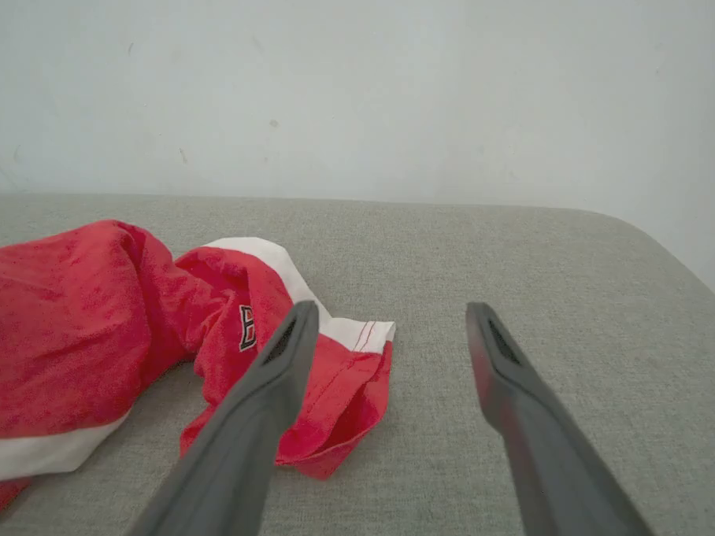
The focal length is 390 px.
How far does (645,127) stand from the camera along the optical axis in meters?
0.475

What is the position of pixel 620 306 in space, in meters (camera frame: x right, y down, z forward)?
(0.199, 0.030, 0.278)

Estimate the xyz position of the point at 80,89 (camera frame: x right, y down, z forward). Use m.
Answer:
(-0.336, -0.217, 0.486)

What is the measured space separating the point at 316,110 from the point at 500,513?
0.458 metres

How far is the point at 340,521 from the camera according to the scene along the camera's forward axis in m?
0.163

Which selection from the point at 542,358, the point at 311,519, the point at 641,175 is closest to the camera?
the point at 311,519

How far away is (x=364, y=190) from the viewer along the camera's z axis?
0.551 meters

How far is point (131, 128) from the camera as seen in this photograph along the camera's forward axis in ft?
1.689

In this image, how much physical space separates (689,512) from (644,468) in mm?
23

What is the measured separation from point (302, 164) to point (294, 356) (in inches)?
18.64

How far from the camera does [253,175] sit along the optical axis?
54.6 cm

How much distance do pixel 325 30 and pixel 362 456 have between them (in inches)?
17.10

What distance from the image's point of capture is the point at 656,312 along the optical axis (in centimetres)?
27.7

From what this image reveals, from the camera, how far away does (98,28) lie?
1.456ft

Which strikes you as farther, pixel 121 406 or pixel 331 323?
pixel 331 323

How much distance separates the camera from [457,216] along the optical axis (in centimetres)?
40.2

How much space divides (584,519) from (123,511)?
18.5 centimetres

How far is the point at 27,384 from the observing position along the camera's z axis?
166 millimetres

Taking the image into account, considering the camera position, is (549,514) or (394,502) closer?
(549,514)

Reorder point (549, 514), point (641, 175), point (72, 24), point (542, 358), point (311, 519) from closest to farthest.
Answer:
point (549, 514)
point (311, 519)
point (542, 358)
point (72, 24)
point (641, 175)

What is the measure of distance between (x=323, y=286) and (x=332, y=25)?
12.50 inches

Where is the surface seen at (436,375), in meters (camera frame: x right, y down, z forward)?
(0.044, 0.061, 0.219)

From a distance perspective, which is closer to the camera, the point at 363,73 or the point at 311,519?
the point at 311,519
